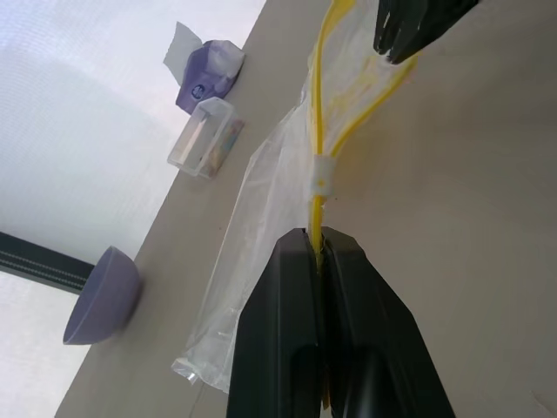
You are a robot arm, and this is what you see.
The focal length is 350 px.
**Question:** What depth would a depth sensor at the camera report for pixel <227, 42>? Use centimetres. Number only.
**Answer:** 57.4

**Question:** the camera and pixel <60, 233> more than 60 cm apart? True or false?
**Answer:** True

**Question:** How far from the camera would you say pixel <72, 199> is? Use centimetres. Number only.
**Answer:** 75.9

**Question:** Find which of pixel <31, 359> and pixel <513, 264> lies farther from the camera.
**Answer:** pixel <31, 359>

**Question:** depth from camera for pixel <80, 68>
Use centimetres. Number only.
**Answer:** 68.2

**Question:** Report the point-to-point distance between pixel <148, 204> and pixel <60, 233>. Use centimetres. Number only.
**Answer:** 20.3

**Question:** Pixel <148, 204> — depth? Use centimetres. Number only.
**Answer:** 84.0

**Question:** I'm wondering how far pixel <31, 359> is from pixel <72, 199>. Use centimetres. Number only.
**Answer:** 39.1

